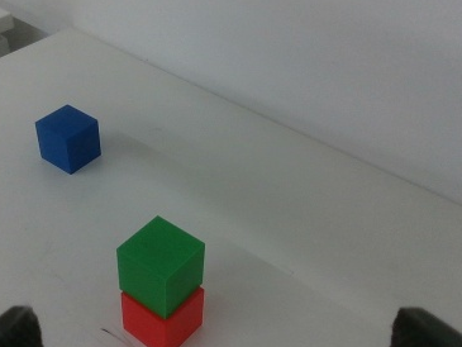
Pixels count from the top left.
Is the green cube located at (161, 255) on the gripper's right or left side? left
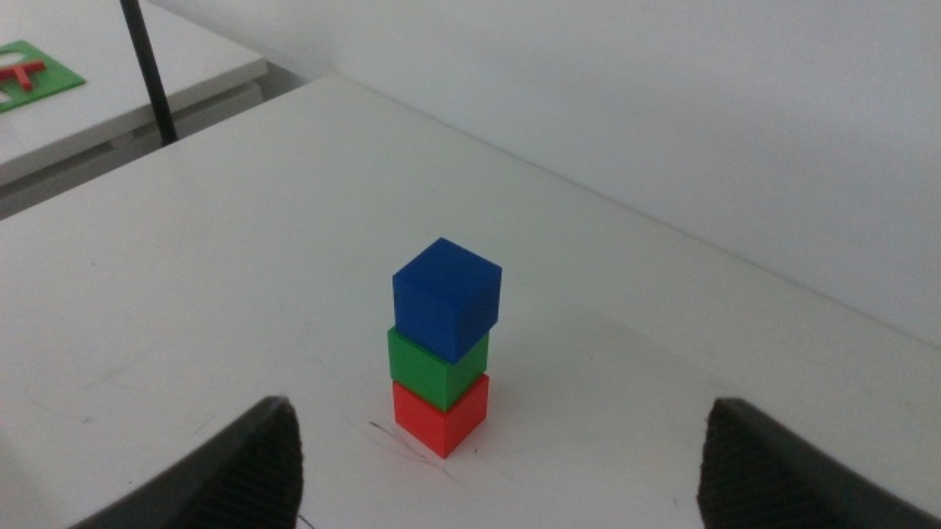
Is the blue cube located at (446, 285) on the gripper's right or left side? left
